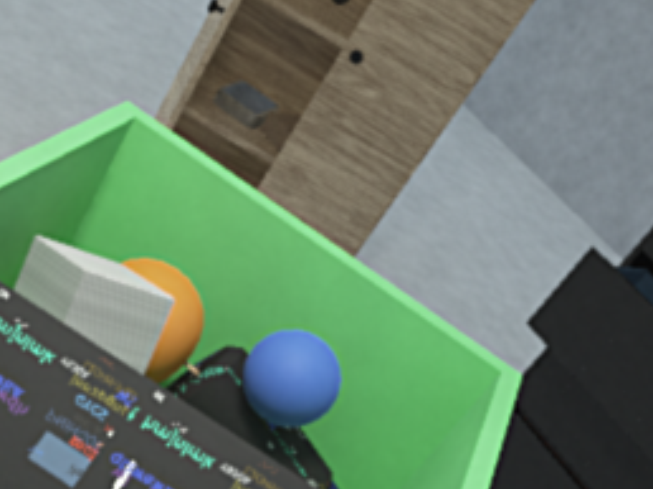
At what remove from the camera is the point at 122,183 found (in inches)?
27.80

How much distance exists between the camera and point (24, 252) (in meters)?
0.643

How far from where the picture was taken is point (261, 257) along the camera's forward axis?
69.6cm

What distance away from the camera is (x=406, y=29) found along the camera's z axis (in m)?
2.201

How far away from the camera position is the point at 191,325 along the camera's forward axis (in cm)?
62.9

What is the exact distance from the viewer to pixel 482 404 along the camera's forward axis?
661 millimetres

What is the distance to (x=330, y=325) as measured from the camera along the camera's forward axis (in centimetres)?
69.8
